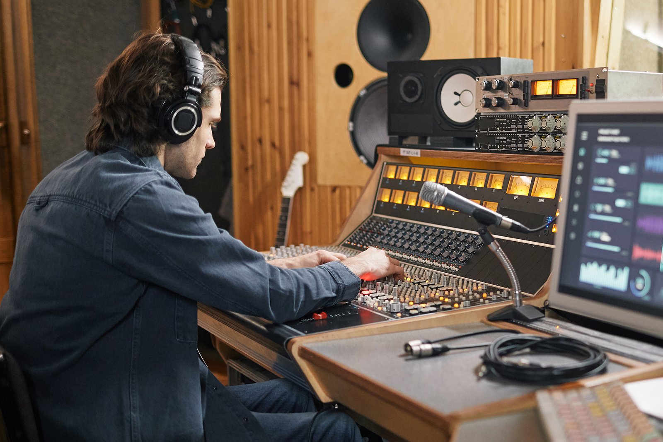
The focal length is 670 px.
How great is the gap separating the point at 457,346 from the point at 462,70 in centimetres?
116

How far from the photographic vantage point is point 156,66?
1.34m

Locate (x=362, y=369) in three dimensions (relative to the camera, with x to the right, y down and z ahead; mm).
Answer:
(50, 236, 1066)

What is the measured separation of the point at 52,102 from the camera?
355cm

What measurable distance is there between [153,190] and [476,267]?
2.65ft

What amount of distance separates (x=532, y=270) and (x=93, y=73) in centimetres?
293

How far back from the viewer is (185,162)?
1.45 m

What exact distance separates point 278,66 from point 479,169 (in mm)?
1769

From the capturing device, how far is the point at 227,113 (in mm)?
3723

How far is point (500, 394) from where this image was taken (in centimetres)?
94

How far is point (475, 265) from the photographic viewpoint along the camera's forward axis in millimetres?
1627

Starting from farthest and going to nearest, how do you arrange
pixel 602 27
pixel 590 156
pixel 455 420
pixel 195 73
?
pixel 602 27
pixel 195 73
pixel 590 156
pixel 455 420

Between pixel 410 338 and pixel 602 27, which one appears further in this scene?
pixel 602 27

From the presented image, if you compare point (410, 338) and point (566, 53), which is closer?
point (410, 338)

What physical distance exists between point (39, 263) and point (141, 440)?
1.22 feet

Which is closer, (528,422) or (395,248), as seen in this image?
(528,422)

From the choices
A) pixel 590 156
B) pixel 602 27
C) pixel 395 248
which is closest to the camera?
pixel 590 156

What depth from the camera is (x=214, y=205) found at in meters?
3.82

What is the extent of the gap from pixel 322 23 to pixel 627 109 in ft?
7.33

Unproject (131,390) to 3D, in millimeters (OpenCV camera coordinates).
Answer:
(-363, 309, 1219)

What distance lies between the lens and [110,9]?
3.73 meters

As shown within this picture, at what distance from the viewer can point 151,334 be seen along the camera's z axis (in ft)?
4.06

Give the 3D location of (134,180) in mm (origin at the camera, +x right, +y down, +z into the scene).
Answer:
(-354, -73, 1209)
